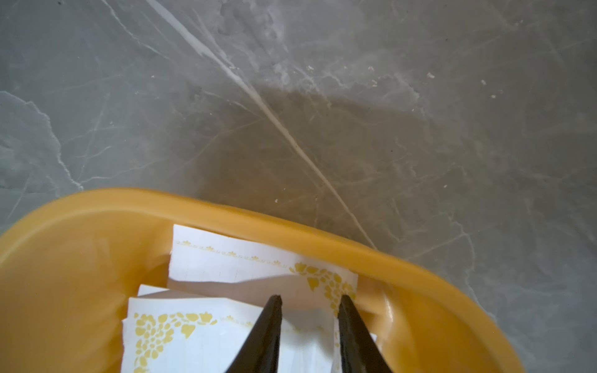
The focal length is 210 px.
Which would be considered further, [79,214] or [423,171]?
[423,171]

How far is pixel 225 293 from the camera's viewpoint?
0.107 m

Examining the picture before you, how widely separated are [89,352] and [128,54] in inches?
5.80

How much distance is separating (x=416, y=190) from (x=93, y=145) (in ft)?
0.638

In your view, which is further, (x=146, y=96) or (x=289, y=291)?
(x=146, y=96)

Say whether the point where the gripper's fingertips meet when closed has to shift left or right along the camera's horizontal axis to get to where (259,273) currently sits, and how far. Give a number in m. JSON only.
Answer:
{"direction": "left", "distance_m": 0.024}

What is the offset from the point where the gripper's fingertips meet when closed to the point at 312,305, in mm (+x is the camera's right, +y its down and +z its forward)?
(3, 4, 9)

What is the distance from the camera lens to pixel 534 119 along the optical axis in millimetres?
121

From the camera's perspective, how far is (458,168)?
0.400 feet

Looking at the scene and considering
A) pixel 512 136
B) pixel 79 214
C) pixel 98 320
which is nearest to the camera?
pixel 79 214

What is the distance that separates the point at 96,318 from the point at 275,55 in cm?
15.1

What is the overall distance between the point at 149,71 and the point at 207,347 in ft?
0.482

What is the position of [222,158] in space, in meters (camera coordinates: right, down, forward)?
(-0.049, -0.017, 0.125)

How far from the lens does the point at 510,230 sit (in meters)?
0.121

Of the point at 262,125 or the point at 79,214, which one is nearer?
the point at 79,214

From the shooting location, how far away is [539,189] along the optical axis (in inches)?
4.77

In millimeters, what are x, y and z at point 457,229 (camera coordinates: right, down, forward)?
(88, 22, 122)

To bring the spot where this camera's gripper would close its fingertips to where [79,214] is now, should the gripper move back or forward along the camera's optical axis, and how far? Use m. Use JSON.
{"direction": "back", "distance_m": 0.032}

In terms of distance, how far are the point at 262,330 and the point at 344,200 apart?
7.5 centimetres

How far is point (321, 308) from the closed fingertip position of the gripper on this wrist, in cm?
1.3

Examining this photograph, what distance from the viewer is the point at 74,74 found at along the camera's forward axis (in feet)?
0.414

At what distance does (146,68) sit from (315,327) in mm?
166

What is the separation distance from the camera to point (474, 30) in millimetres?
121

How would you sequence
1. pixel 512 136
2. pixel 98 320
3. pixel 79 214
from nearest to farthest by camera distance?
pixel 79 214 → pixel 98 320 → pixel 512 136

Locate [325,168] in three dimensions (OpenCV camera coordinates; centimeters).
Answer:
(1.2, -1.1, 12.4)

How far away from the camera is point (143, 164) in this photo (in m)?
0.126

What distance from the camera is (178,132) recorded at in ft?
0.412
